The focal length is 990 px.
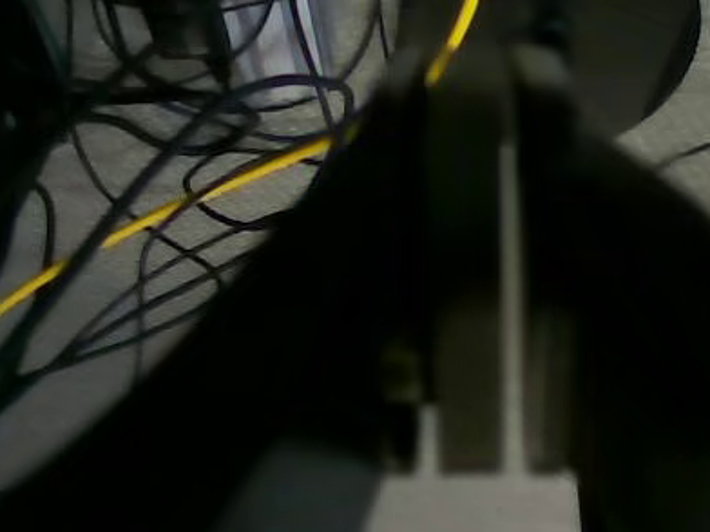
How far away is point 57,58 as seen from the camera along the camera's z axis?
2.494 feet

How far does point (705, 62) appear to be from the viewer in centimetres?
71.6

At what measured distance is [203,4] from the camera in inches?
25.82

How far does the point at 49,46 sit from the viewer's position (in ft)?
2.464

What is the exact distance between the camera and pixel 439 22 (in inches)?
27.28

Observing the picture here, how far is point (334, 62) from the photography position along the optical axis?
0.748 meters

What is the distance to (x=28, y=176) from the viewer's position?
2.348 feet

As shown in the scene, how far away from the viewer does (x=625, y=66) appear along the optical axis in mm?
706

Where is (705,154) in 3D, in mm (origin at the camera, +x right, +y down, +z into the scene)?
(290, -92, 785)

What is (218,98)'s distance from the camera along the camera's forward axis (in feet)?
2.385
